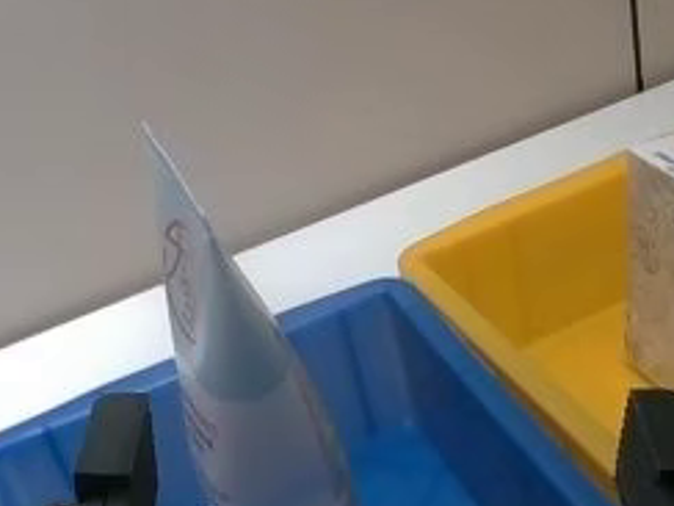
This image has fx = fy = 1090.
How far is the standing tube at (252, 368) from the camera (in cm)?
32.4
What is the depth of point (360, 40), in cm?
57.0
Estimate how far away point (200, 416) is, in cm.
32.1
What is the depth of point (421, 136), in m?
0.619
